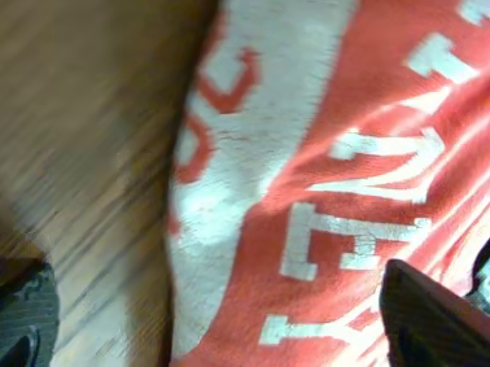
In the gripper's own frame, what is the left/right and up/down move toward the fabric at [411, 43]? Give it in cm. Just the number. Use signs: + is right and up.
[3.7, 5.3]

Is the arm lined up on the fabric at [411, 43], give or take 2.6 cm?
No.

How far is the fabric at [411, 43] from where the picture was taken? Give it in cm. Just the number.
7.9

